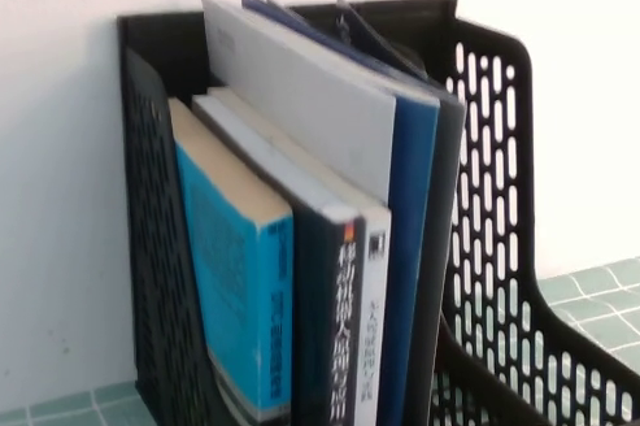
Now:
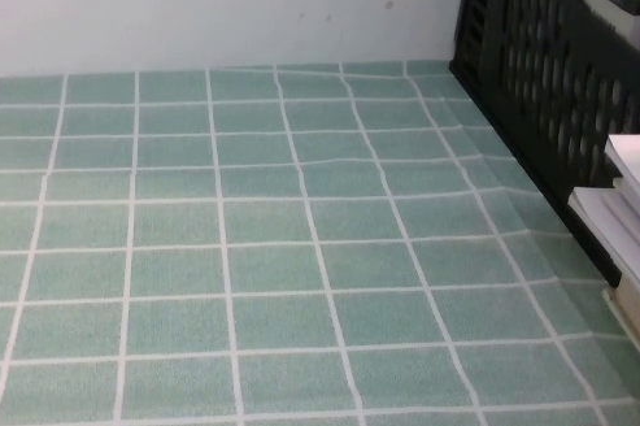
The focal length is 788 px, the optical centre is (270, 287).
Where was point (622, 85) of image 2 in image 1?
out of view
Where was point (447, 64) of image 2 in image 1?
[133, 384]
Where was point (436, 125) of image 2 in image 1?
out of view
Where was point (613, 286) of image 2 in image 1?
out of view
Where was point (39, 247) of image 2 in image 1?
out of view
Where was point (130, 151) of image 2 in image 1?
out of view
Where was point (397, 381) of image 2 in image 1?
out of view
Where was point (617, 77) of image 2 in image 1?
out of view
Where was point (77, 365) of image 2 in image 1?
out of view
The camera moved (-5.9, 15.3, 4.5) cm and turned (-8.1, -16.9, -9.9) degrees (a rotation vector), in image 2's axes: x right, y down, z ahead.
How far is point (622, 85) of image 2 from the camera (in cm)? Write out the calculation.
Same point in image 1: out of view, so can't triangulate
Depth ≈ 37.9 cm
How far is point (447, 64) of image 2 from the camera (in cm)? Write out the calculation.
Same point in image 1: (133, 384)
Lens distortion: small
Without the rotation = (133, 384) rotated by (8.1, 16.9, 9.9) degrees = (362, 267)
Shift in y = 267 - 64 = 203 px
Pixels from centre = 267 - 287 = -20 px
Depth = (focal length × move down - pixels from centre × move ahead) / shift = (788 × 15.3 - (-20) × 4.5) / 203 = (12056.4 - (-90)) / 203 = 12146.4 / 203 = 59.8 cm
